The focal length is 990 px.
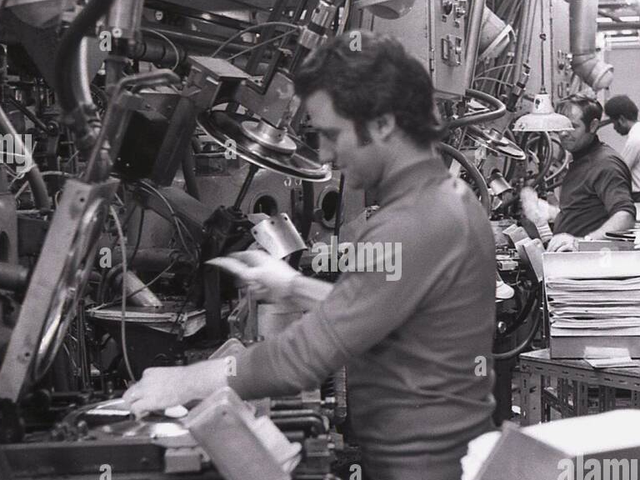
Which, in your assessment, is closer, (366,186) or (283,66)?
(366,186)

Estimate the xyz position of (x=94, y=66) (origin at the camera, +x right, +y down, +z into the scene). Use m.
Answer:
(-0.58, -0.45, 2.61)

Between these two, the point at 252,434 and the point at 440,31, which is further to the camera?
the point at 440,31

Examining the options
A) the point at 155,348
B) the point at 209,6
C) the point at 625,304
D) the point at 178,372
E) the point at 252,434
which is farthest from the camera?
the point at 209,6

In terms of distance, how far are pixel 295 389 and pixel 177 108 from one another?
939mm

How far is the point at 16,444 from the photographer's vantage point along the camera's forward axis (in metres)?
1.53

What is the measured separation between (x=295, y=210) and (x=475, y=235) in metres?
1.51

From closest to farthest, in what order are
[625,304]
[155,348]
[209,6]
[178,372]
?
[178,372]
[155,348]
[625,304]
[209,6]

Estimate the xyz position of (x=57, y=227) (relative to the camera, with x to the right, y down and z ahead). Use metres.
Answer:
(-0.40, -0.02, 1.53)

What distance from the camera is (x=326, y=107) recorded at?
1662mm

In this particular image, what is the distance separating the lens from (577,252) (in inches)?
123

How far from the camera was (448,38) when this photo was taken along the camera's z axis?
3722mm

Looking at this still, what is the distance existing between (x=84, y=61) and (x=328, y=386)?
0.94 metres

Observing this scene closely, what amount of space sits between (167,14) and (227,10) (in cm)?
35

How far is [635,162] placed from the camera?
6.35m

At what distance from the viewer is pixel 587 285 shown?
9.99 ft

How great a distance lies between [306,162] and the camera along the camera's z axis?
2.40 meters

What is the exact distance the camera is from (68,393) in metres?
1.85

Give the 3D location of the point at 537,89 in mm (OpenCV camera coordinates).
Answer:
(1454, -1001, 6642)

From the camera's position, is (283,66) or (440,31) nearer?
(283,66)

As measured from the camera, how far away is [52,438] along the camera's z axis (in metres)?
1.57

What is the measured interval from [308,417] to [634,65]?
952 centimetres

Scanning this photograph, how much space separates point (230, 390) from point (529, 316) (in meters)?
2.88
